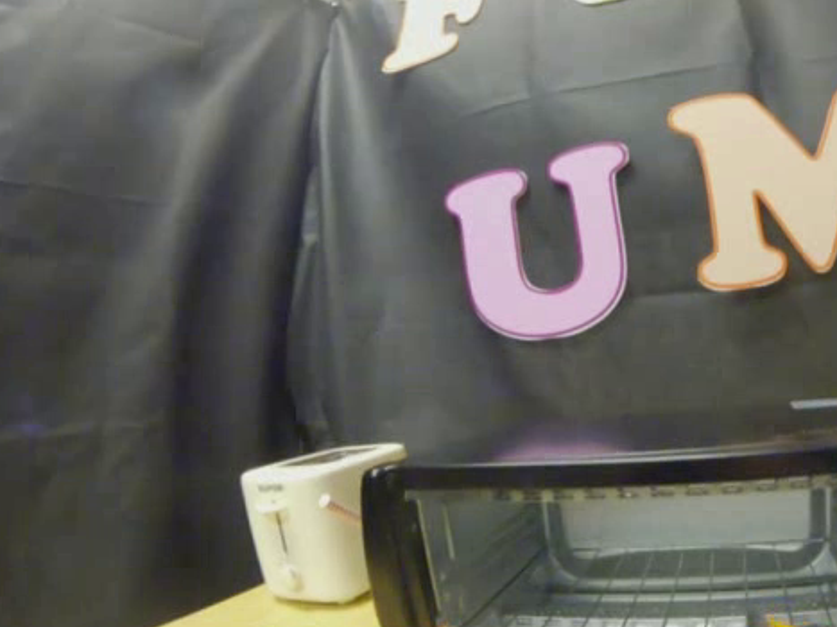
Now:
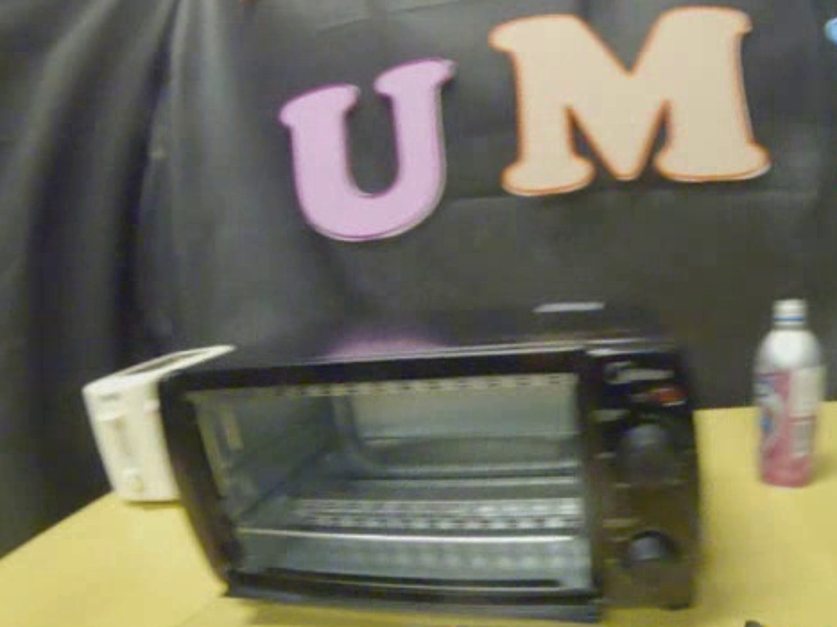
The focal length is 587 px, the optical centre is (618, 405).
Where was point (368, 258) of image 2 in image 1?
[546, 360]
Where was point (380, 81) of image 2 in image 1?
[553, 167]
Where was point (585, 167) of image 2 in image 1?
[779, 259]
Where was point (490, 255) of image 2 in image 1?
[679, 355]
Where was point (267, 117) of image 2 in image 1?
[431, 203]
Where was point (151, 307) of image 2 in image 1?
[305, 400]
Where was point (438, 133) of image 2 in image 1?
[618, 223]
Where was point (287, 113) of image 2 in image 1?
[453, 200]
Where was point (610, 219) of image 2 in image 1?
[805, 314]
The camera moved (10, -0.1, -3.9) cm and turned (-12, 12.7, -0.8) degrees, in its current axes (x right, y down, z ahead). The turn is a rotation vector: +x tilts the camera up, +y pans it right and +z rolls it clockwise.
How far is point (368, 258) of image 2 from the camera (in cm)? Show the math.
In image 1: (546, 360)
Lens distortion: too large to triangulate
Estimated depth ≈ 78.3 cm
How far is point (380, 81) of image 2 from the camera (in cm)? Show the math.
In image 1: (553, 167)
Lens distortion: too large to triangulate
Estimated depth ≈ 68.6 cm
